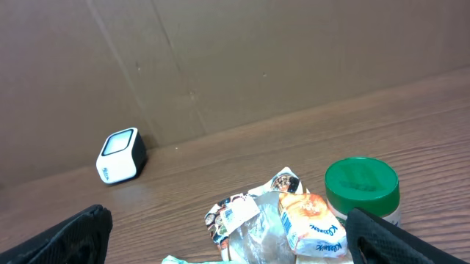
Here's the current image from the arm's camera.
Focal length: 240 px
Along the approach axis only, how far from the fingertips to the green-lidded jar near column 361, row 179 in m? Format: JSON
Answer:
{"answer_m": 0.118}
Which side of the fingers is the white barcode sticker near column 242, row 209 on, and how far over in m? Format: JSON Use signs: + is right.
Answer:
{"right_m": 0.012}
lateral offset of the green-lidded jar near column 361, row 179 from the gripper fingers in m? Format: JSON Count right as positive.
Answer:
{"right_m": 0.124}
Along the gripper's forward direction, how far do the fingertips have left to the white barcode sticker near column 242, row 209 in m? Format: JSON
Answer:
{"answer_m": 0.169}
